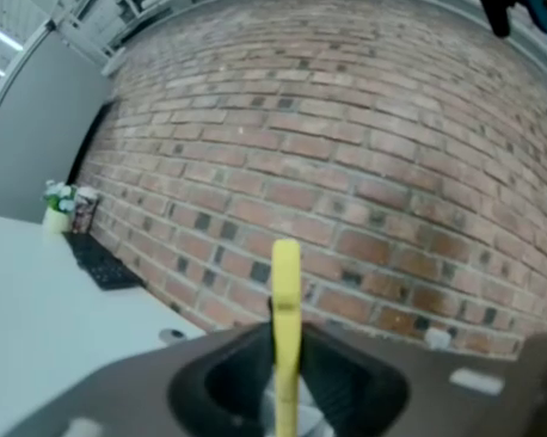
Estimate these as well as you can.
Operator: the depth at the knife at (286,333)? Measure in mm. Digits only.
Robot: 91
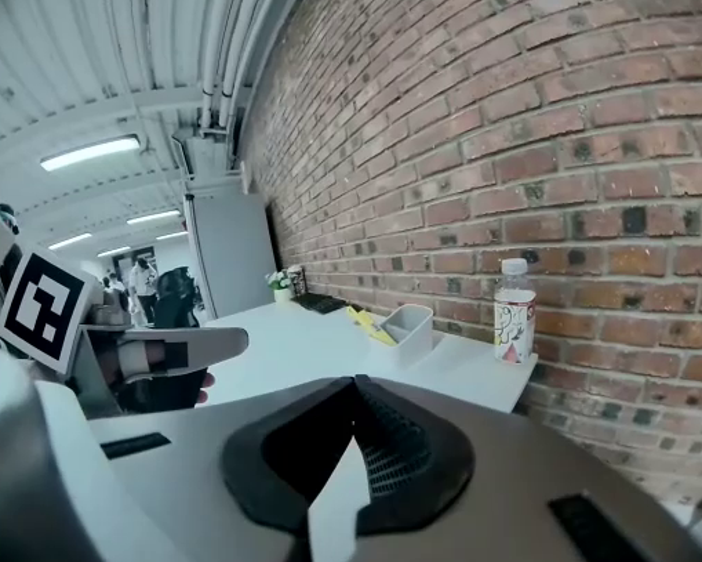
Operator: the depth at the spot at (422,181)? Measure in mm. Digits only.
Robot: 454
